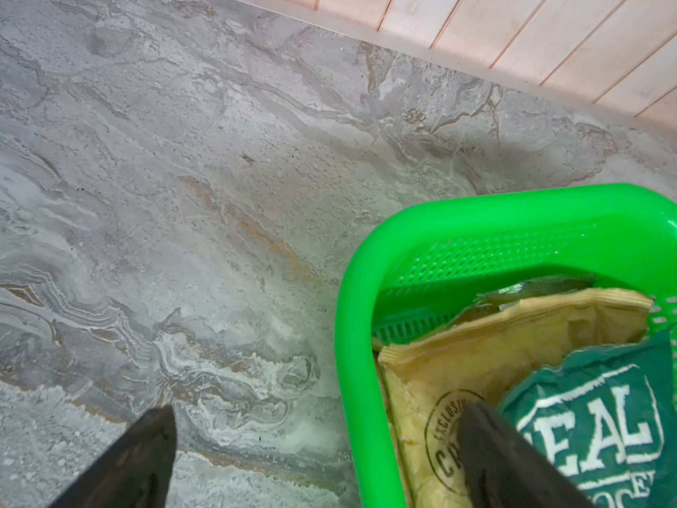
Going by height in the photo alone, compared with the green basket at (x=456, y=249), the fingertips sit lower.
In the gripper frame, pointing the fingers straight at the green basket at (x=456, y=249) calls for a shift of 8 cm right and 2 cm down.
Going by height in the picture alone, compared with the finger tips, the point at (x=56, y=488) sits lower.
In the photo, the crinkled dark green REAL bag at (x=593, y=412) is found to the right of the gripper.
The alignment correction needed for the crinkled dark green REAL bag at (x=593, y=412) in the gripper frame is 15 cm right and 9 cm down.
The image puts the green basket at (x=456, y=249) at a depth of 21 cm.
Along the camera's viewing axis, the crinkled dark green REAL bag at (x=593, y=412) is 19 cm out.
